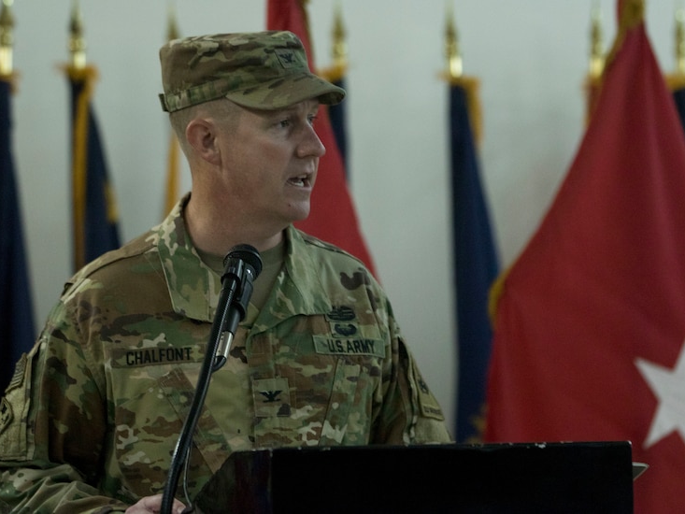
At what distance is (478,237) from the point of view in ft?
19.3

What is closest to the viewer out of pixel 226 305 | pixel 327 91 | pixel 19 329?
pixel 226 305

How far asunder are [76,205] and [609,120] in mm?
1468

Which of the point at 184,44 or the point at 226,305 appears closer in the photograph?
the point at 226,305

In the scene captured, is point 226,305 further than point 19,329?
No

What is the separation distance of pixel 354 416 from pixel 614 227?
7.65 feet

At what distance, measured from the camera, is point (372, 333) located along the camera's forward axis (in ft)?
10.6

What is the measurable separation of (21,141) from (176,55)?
2.53 m

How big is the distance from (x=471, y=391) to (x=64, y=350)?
2951mm

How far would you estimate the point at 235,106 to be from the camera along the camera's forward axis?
10.0 feet

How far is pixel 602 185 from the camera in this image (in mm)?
5362

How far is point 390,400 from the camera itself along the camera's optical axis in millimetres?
3257

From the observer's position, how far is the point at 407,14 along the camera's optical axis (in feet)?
20.7

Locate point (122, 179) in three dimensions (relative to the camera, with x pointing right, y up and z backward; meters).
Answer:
(-0.63, 0.22, -5.72)

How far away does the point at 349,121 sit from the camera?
6211 mm

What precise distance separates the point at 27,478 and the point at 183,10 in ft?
10.7

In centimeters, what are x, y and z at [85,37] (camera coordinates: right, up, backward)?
(-73, 63, -573)

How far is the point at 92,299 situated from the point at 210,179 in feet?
0.86

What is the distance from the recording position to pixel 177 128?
3.20 metres

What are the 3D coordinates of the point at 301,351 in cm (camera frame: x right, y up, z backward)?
(-6, -15, -310)

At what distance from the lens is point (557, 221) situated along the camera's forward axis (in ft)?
17.6

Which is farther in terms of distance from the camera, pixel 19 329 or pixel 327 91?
pixel 19 329

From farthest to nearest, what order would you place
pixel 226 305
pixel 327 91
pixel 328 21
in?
pixel 328 21, pixel 327 91, pixel 226 305
